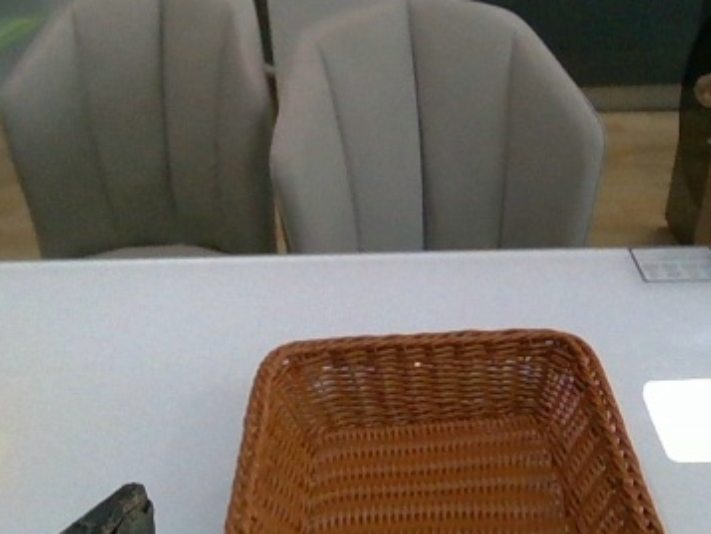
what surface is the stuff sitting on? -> a white tabletop
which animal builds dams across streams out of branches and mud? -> Beavers build dams out of branches and mud.
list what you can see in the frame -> There's a woven basket, a white card-like rectangle and a grey printed label or sheet on a table, a dark object at the bottom left edge, and two padded chairs behind.
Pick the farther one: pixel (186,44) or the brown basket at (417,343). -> pixel (186,44)
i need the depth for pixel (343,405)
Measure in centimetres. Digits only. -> 59.6
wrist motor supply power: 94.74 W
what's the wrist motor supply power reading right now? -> The wrist motor supply power is 94.74 W.
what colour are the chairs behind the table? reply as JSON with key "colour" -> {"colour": "grey"}
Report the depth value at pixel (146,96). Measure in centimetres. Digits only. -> 138.1
